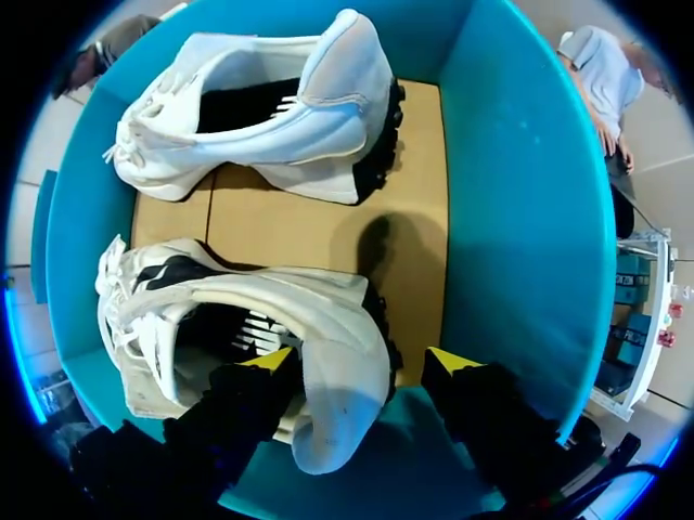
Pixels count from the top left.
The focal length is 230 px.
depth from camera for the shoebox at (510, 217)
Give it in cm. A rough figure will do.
9
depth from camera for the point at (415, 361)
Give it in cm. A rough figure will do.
17
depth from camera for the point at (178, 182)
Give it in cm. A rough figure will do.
14
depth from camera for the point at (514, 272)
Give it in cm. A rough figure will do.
9
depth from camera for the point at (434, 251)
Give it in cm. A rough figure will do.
17
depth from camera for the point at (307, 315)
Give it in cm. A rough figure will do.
9
